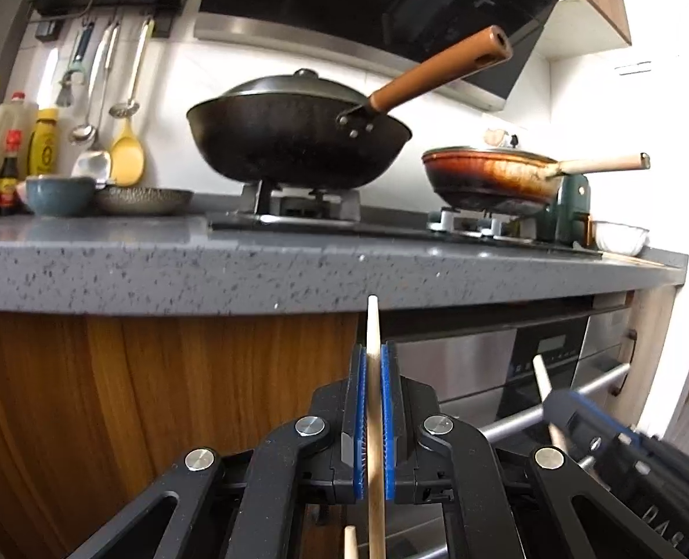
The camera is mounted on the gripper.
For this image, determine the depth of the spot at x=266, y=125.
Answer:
Maybe 39.0 cm.
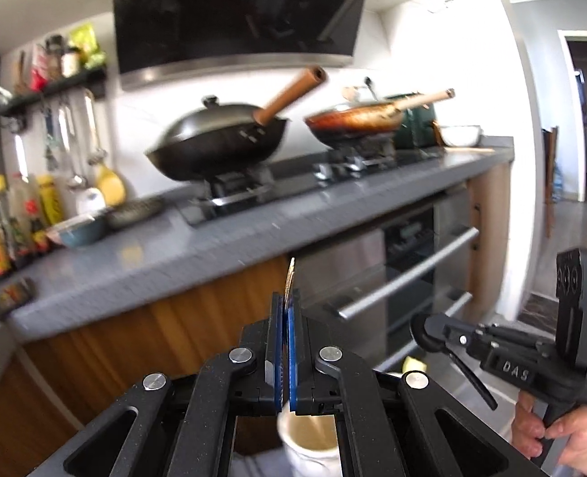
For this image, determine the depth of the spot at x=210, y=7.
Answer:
Maybe 58.4 cm.
